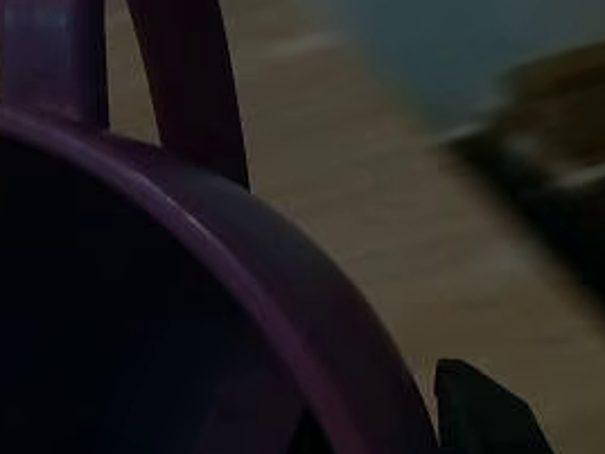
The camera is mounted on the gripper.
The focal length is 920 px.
How far away from the viewer does the surface at (382, 132) sit?
Answer:
34.0 centimeters.
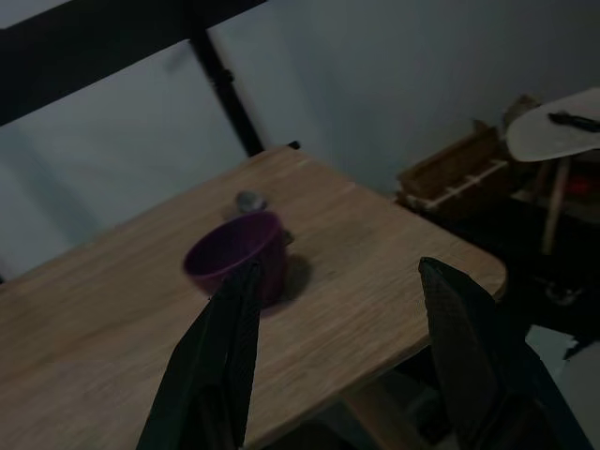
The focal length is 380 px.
How far away from the viewer does the surface at (68, 345) sit?
Answer:
39.2 centimeters.
